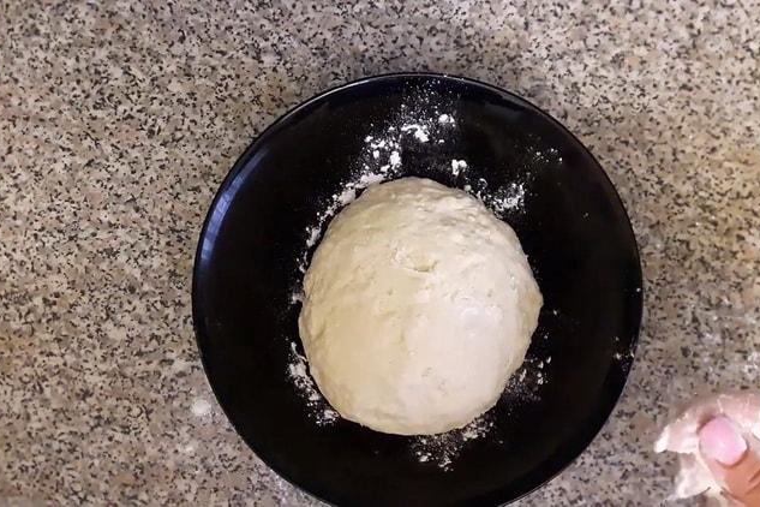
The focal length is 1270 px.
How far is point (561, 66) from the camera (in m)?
0.67
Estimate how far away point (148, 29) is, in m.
0.67
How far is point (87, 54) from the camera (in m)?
0.68
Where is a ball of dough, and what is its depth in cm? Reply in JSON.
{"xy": [417, 308], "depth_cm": 58.7}
